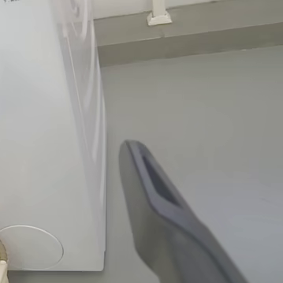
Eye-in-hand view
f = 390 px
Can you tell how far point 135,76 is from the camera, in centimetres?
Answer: roughly 111.6 centimetres
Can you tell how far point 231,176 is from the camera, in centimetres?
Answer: roughly 79.4 centimetres
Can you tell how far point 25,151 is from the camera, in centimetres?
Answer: roughly 45.7 centimetres
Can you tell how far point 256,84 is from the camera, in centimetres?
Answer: roughly 104.9 centimetres
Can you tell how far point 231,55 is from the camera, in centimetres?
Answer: roughly 117.9 centimetres
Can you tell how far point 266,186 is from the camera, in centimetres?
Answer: roughly 76.7 centimetres
